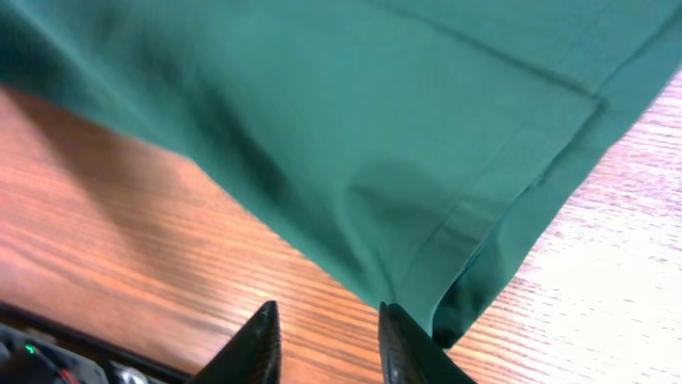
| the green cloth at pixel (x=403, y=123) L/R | right |
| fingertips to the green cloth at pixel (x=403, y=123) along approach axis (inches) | 4.5 |
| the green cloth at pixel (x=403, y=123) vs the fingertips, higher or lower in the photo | higher |
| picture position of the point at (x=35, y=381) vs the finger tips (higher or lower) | lower |
